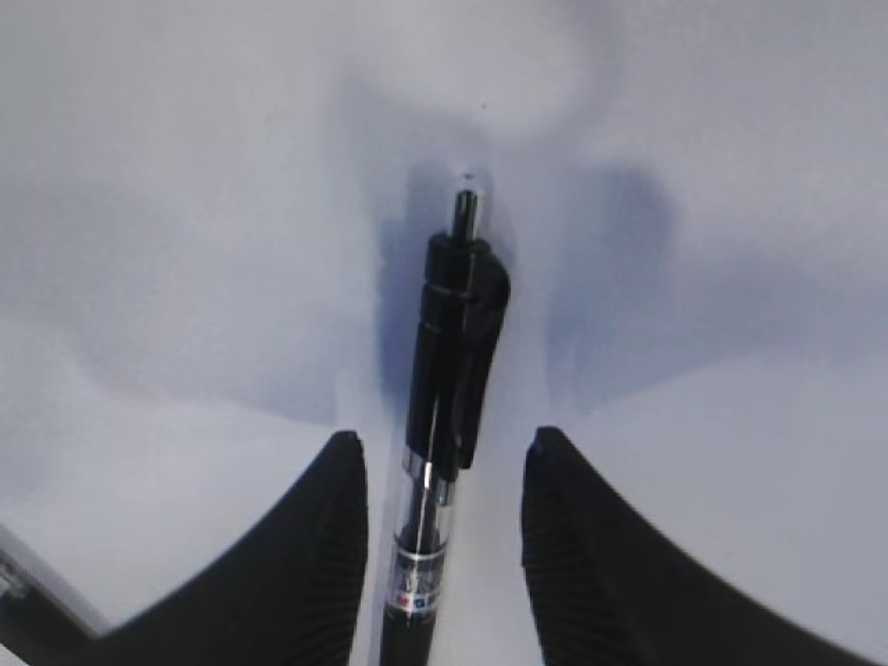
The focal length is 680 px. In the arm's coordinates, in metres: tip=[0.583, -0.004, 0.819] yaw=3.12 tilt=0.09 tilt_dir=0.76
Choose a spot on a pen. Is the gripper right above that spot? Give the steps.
Pen: pixel (441, 459)
Spot straight below the gripper: (441, 415)
Offset right in the picture ≈ 0.000 m
Offset up in the picture ≈ -0.010 m
Picture right, in the arm's axes = (cos(yaw), sin(yaw)) = (cos(3.12), sin(3.12)) = (-1.000, 0.022)
Picture up, in the arm's axes = (-sin(yaw), cos(yaw)) = (-0.022, -1.000)
Move = offset right * picture right + offset up * picture up = 0.000 * (-1.000, 0.022) + (-0.010) * (-0.022, -1.000) = (0.000, 0.010) m
Target = tip + move = (0.583, -0.004) + (0.000, 0.010) = (0.583, 0.006) m
Length of the move = sqrt(0.000^2 + 0.010^2) = 0.010 m
Lined up (within 0.02 m)? 0.010 < 0.02, so yes
